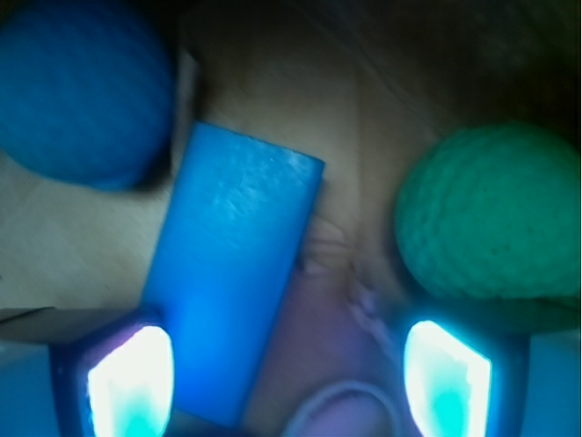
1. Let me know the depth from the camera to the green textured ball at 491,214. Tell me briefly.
Close to 3.1 inches.
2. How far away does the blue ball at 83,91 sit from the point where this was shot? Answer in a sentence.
I'd say 3.0 inches.
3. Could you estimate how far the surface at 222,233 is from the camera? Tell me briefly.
About 3.5 inches.
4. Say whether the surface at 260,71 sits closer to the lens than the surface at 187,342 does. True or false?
false
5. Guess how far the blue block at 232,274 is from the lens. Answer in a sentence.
The blue block at 232,274 sits about 3.5 inches away.
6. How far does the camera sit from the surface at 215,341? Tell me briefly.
3.5 inches, roughly.
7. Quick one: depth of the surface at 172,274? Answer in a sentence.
Its depth is about 3.5 inches.
